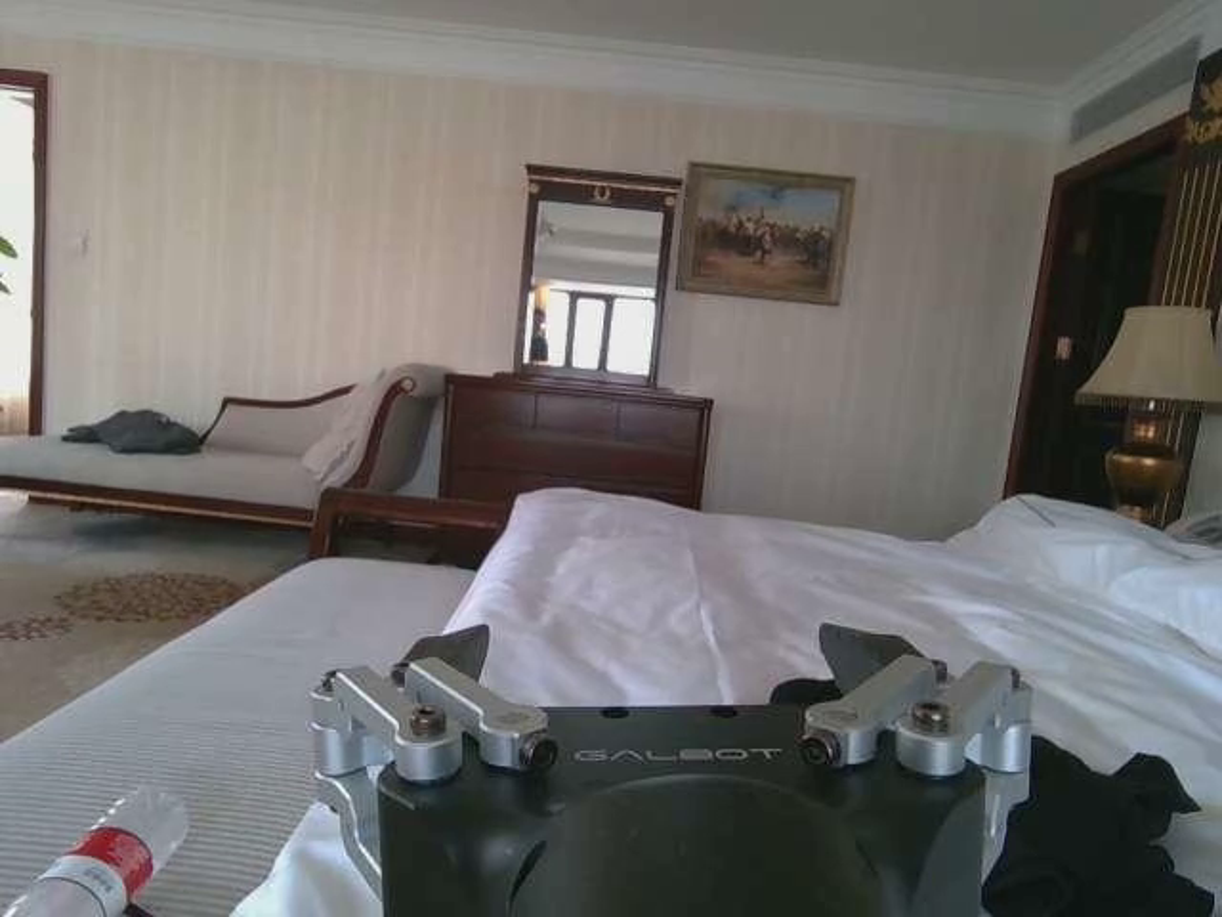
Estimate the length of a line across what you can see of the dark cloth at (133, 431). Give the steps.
Physical size ≈ 60.1 cm
Opposite edges: (69, 428), (195, 434)
Apparent size = √((195 − 69)² + (434 − 428)²) = 126 px
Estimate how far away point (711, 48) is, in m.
3.49
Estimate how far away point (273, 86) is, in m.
3.57
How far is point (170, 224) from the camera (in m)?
3.64
